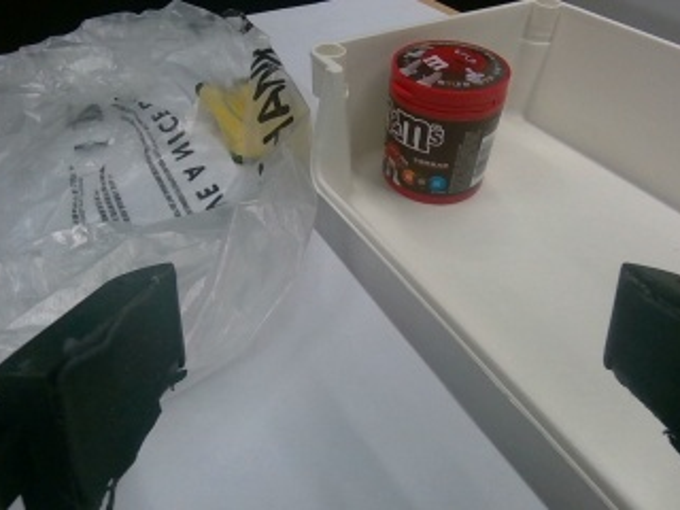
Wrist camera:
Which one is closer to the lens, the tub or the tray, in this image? tub
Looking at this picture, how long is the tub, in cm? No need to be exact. 9
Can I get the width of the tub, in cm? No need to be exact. 6
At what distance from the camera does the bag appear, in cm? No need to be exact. 27
